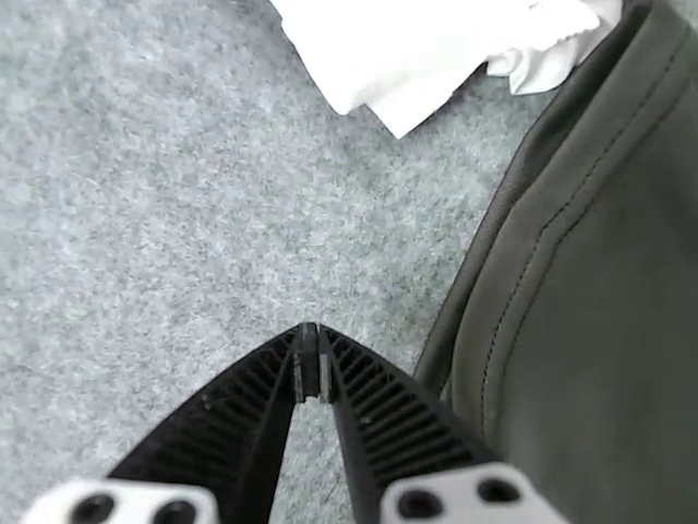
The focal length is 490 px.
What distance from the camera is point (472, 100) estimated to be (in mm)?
150

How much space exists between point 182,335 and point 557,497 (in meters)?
0.14

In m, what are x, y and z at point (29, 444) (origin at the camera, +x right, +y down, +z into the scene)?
(-0.108, 0.067, 0.175)

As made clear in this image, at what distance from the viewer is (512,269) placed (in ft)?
0.51

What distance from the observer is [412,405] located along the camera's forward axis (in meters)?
0.10

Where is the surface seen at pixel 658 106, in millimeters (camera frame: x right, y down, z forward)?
(91, -42, 140)

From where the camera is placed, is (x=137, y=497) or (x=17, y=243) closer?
(x=137, y=497)

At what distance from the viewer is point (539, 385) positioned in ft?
0.53

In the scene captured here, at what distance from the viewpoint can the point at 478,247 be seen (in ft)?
0.51

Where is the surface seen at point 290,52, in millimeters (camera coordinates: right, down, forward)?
(-14, -62, 151)

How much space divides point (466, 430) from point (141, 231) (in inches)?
4.70

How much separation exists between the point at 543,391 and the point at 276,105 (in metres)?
0.12

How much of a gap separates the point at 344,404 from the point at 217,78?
106 mm

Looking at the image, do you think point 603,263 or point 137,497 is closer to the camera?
point 137,497

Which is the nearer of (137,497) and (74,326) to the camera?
(137,497)

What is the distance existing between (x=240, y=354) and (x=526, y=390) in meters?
0.09

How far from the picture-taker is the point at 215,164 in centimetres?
15.7

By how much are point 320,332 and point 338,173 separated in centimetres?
5.3

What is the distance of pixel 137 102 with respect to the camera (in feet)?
0.51

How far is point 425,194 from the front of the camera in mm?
155

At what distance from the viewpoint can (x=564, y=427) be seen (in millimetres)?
162
